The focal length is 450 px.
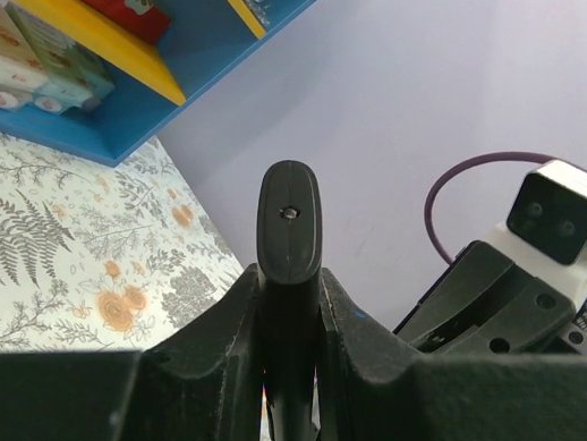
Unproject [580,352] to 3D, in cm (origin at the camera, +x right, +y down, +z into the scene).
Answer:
(13.6, 6.2, 20.7)

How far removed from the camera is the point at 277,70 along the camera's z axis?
32.77 inches

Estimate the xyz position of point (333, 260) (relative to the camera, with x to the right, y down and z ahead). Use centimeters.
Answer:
(7.3, 7.2, 80.9)

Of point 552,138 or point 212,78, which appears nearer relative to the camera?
point 212,78

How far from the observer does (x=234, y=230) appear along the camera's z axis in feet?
2.796

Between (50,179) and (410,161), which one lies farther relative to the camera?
(410,161)

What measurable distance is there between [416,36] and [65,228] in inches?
25.22

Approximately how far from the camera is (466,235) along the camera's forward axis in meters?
0.757

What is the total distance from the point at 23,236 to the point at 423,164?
61.1 cm

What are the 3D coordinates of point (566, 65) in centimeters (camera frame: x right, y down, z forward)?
(44.3, -25.2, 71.4)

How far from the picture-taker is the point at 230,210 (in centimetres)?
85.4

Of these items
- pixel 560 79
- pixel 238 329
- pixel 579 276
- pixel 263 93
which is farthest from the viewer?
pixel 263 93

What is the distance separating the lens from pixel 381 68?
2.581 feet

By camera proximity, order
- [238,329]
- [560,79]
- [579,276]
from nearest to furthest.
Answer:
[238,329], [579,276], [560,79]

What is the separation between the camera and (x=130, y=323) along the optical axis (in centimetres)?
44.4

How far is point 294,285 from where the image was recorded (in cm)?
8.6

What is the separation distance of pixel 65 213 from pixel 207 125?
0.446 m

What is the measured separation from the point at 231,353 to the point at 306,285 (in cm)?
2.0

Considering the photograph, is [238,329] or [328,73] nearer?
[238,329]

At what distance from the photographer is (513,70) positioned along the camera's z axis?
73.3cm

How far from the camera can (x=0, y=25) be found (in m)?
0.439

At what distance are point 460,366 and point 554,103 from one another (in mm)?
826

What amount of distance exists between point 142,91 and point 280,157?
11.82 inches
